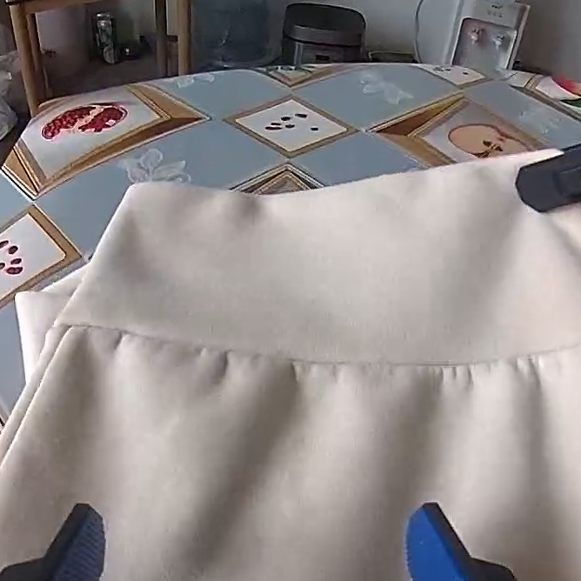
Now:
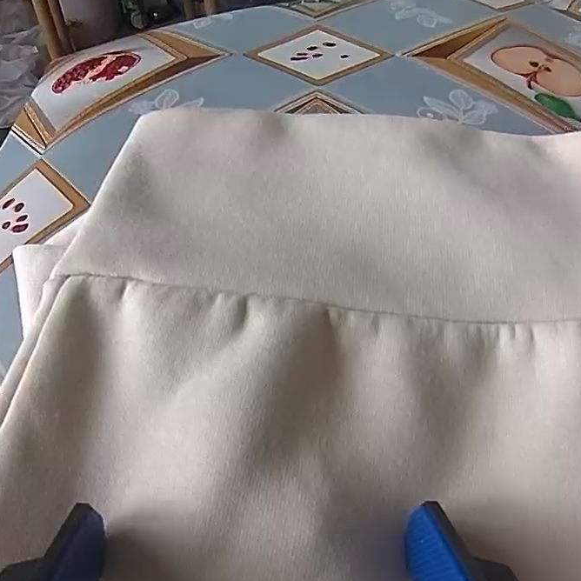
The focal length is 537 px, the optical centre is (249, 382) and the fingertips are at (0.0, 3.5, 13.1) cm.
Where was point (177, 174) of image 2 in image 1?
[167, 243]
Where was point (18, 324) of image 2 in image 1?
[20, 363]
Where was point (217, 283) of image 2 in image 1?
[201, 338]
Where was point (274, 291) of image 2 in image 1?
[250, 347]
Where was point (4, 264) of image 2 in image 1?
[0, 304]
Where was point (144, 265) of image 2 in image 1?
[138, 321]
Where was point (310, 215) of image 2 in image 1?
[280, 281]
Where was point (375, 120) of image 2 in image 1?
[340, 195]
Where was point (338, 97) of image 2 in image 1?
[307, 171]
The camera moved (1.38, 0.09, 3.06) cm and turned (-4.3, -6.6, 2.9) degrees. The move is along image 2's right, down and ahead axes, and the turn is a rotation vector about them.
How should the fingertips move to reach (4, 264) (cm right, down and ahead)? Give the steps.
In image 1: (0, 304)
Lens distortion: significant, but it mostly cancels in the depth
Corrected for the turn = (0, 304) rotated by (4.3, 6.6, -2.9) degrees = (65, 278)
Shift in x = 65 − 4 = 61 px
Pixels from centre = 65 − 249 = -184 px
Depth = (focal length × move right − pixels from centre × move ahead) / shift = (537 × 1.38 − (-184) × 3.06) / 61 = (741.06 − (-563.04)) / 61 = 1304.1 / 61 = 21.4 cm
Right of the camera ≈ -10.8 cm
Down from the camera ≈ -5.1 cm
Offset = (right, down, depth) − fingertips = (-10.8, -5.1, 21.4) − (0.0, 3.5, 13.1) = (-10.8, -8.6, 8.3) cm
Between the fingers? no
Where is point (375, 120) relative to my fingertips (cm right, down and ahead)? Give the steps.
In image 1: (340, 195)
Lens distortion: too large to triangulate
Estimated depth ≈ 16.9 cm
Right of the camera ≈ 4.4 cm
Down from the camera ≈ -9.2 cm
Offset = (right, down, depth) − fingertips = (4.4, -9.2, 16.9) − (0.0, 3.5, 13.1) = (4.4, -12.7, 3.8) cm
Between the fingers? no
